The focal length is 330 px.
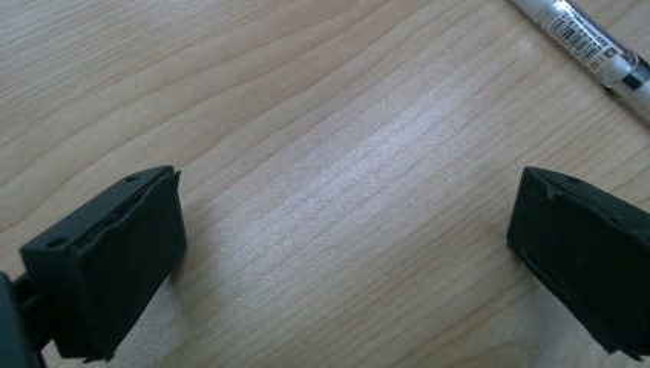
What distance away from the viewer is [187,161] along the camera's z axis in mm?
107

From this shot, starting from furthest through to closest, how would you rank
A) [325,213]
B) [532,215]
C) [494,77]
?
[494,77] → [325,213] → [532,215]

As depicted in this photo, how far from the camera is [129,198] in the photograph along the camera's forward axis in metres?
0.067

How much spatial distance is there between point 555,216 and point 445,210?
0.104 ft

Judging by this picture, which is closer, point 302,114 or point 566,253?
point 566,253

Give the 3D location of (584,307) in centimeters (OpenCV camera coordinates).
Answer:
(5.3, 2.5, 6.8)

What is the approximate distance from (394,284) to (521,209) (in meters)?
0.038

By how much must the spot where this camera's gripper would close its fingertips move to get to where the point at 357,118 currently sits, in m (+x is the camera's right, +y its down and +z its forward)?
(0.001, -0.024, 0.002)

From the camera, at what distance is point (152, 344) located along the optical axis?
0.285 ft

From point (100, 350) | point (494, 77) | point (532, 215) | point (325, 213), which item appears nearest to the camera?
point (100, 350)

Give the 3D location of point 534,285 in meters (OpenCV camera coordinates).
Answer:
(0.059, 0.029, 0.094)

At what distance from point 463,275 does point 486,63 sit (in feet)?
0.260

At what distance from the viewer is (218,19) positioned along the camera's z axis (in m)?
0.130

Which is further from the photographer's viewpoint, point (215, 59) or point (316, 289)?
point (215, 59)

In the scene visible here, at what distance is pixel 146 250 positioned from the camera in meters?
0.070

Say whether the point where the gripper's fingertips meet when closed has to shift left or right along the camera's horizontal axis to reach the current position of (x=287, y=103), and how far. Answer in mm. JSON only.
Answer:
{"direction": "left", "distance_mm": 23}

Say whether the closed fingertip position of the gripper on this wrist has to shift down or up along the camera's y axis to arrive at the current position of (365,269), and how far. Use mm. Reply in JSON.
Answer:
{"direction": "down", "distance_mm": 22}

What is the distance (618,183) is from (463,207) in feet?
0.170

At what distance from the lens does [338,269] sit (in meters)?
0.095

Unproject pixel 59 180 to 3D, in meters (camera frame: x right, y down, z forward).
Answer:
(-0.083, -0.001, 0.103)

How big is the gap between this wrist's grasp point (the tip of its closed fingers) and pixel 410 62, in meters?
0.053

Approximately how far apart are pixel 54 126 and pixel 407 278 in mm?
124

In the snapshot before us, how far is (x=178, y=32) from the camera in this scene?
12.7cm

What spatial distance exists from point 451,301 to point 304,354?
1.67 inches

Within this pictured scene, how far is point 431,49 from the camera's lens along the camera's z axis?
0.411 ft

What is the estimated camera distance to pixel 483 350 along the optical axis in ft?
0.286
